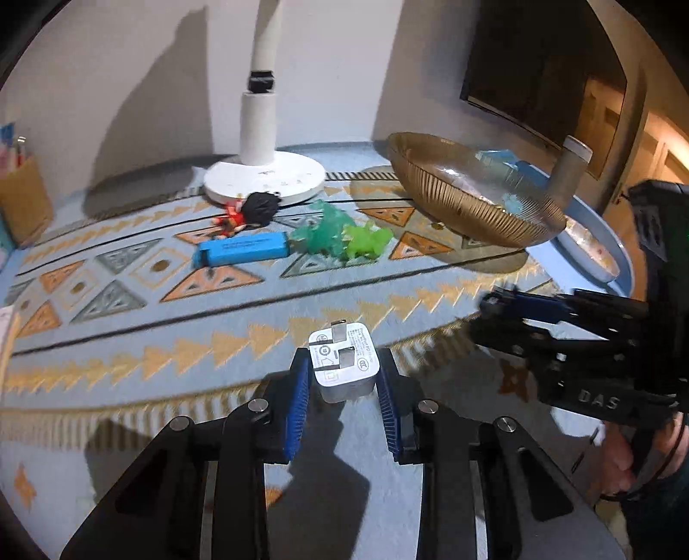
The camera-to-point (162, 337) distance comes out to fifteen centimetres.
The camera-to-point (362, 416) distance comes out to fourteen centimetres.
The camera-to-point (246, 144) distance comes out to twenty-nine centimetres.
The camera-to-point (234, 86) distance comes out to twenty-eight centimetres.
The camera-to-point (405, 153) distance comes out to thirty-five centimetres.
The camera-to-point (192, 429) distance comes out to six centimetres.
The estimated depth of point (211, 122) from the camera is thirty centimetres.
